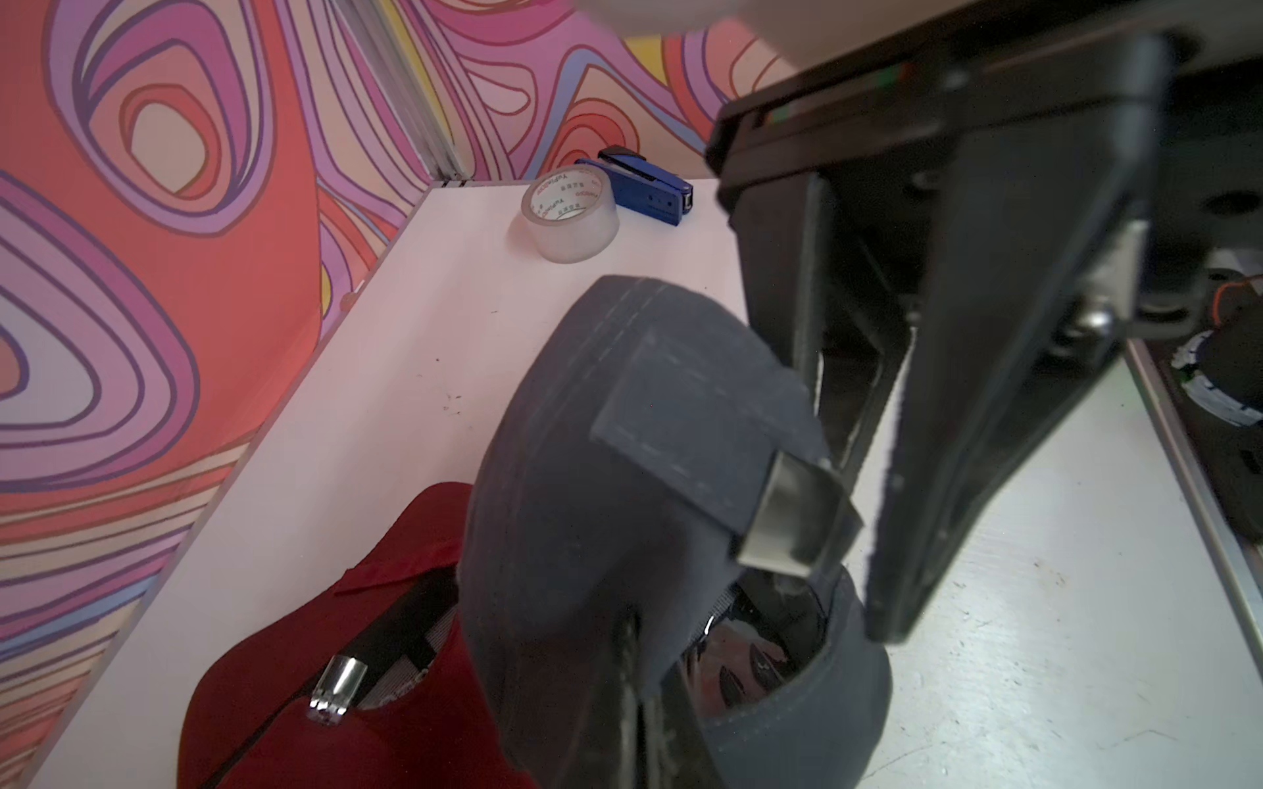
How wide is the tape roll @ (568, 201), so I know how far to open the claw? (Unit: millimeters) About 93 mm.
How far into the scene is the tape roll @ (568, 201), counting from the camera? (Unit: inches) About 19.2 in.
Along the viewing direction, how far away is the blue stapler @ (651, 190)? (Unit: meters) About 0.476 m.
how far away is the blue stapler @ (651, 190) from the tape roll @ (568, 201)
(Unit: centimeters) About 9.3 cm.
